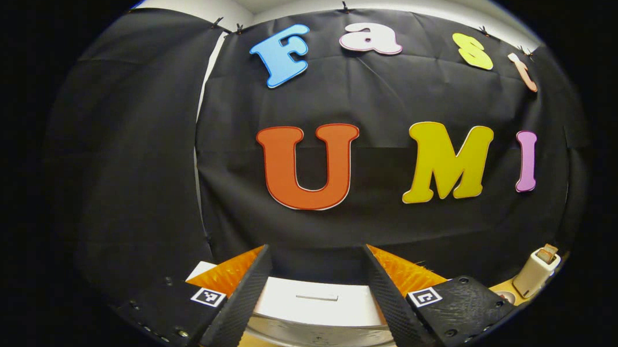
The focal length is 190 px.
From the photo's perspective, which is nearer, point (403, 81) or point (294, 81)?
point (403, 81)

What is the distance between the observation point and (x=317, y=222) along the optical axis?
1.812 ft

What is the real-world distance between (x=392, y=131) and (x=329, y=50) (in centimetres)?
39.5

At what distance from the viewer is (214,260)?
617 millimetres

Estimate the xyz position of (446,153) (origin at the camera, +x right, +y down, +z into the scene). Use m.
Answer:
(0.407, -0.069, 0.438)

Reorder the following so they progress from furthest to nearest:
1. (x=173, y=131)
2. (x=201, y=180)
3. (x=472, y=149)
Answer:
(x=201, y=180), (x=173, y=131), (x=472, y=149)

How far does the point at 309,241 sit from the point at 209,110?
64.9cm

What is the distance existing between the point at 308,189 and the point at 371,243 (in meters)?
0.28

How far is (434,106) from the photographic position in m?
0.43

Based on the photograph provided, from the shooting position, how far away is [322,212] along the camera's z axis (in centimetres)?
54.9

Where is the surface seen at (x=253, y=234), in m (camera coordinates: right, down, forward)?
(-0.194, 0.236, 0.587)

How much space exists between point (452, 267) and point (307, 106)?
82.3cm

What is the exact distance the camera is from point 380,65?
467 mm

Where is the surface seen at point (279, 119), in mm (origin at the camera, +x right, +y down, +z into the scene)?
(-95, -195, 565)

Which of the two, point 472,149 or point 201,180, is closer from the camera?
point 472,149

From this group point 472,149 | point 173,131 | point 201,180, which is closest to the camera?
point 472,149

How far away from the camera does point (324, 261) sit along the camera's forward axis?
54.4 centimetres

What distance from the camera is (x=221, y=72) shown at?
1.999 feet

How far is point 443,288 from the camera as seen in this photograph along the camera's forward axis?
0.183ft

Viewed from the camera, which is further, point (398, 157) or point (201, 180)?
point (201, 180)

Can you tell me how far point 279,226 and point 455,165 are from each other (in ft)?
1.97

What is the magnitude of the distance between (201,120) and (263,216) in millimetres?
479

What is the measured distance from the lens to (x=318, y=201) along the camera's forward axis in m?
0.55
